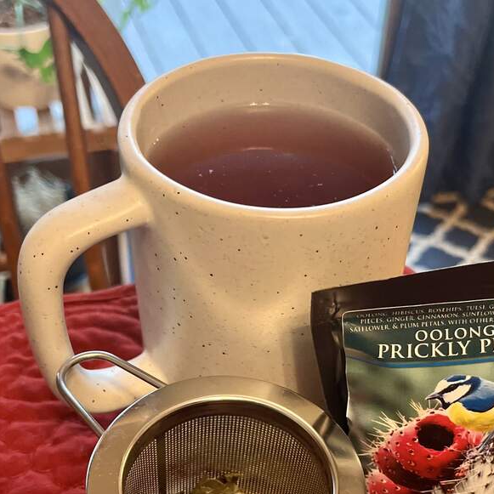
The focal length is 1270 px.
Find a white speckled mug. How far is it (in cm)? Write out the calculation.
Position in the image: (226, 237)
Edges: (39, 363), (417, 111)
Size in the image = sqrt((417 - 39)**2 + (363 - 111)**2) = 454 px
Physical size ~ 14.5 cm
Distance = focal length * physical size / size in the image = 1270 * 14.5 / 454 = 40.6 cm
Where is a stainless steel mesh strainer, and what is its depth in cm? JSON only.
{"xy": [281, 484], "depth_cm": 40.5}
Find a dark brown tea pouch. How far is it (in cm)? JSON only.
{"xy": [450, 387], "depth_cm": 40.1}
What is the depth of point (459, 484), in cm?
41.8
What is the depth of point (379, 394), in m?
0.41
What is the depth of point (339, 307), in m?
0.40
